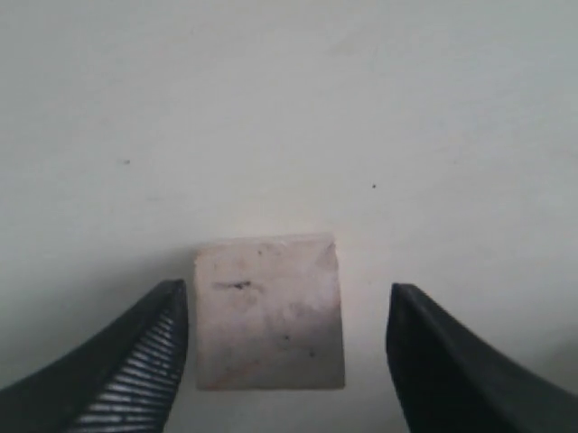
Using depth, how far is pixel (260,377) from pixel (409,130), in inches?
roughly 3.7 inches
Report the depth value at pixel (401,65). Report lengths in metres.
Looks like 0.156 metres.
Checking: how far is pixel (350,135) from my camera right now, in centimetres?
Roughly 15.6 centimetres from the viewpoint.
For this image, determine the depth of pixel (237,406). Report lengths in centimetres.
Roughly 15.5 centimetres from the viewpoint.
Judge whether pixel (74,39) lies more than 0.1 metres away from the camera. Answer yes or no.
yes
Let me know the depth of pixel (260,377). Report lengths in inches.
Roughly 4.6 inches.
